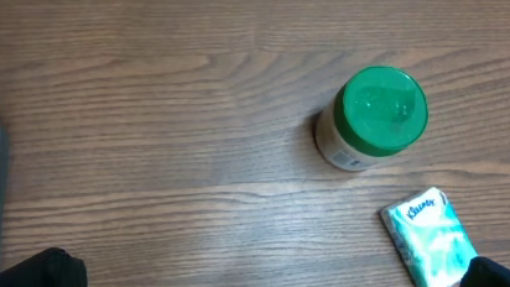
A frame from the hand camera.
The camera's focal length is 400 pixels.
(1) Measured only along the gripper's pointing direction, how far away from the fingertips is the jar at pixel column 375, row 115?
Solution: 7.6 in
(2) I need to center on the teal tissue pack at pixel column 436, row 249. Shift left or right?
Solution: right
(3) Lateral offset, tool tip to the jar at pixel column 375, row 115?
Solution: right by 2.9 in
